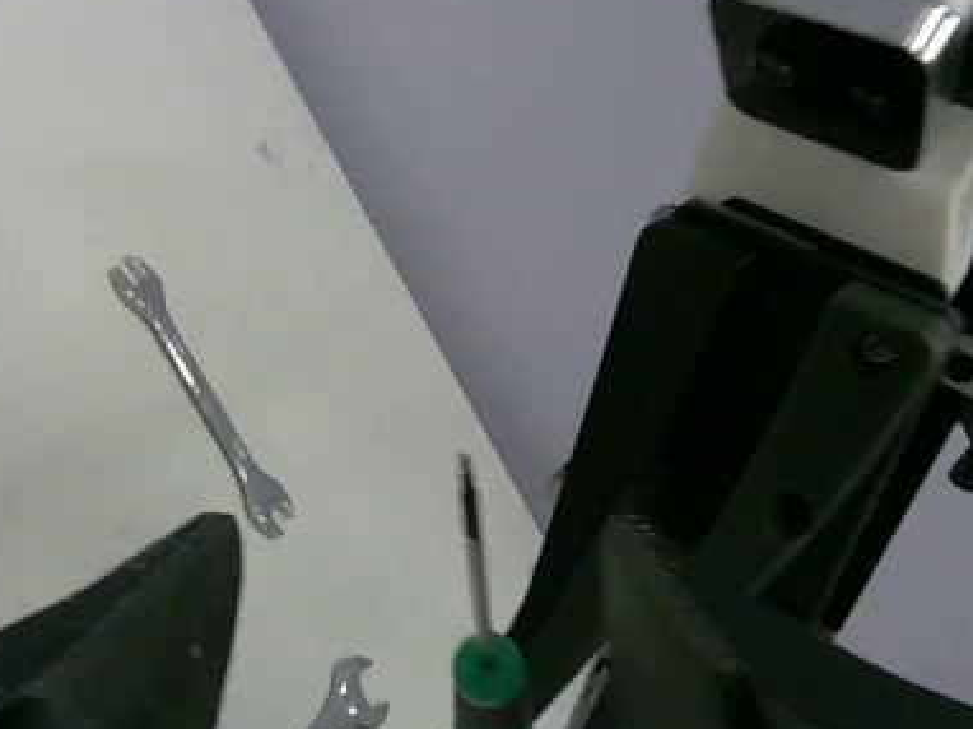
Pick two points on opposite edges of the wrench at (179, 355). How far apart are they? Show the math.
True span ≈ 15.6 cm
Edge pixels: (124, 261), (282, 529)
Apparent span = √((282 − 124)² + (529 − 261)²) = 311 px
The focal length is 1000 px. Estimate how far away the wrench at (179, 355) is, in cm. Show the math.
Depth = focal length × true span / apparent span = 1000 × 15.6 / 311 = 50.2 cm
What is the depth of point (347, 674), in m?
0.504
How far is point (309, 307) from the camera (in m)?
0.636
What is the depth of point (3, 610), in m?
0.354
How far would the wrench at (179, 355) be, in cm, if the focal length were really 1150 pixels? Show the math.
Depth = focal length × true span / apparent span = 1150 × 15.6 / 311 = 57.7 cm
